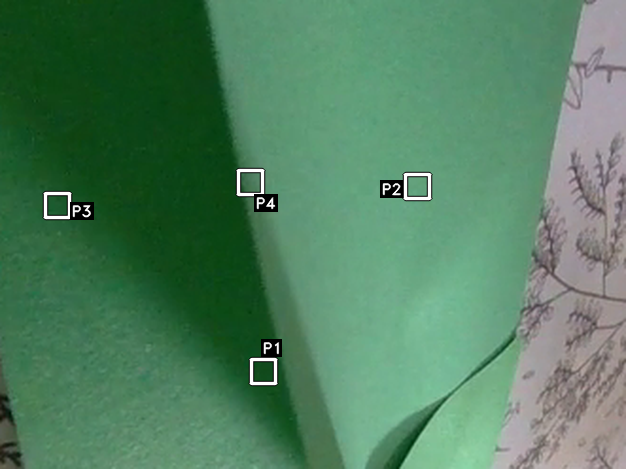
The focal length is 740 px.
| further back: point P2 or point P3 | point P2 |
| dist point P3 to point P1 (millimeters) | 36 |
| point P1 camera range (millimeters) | 94 |
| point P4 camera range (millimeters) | 84 |
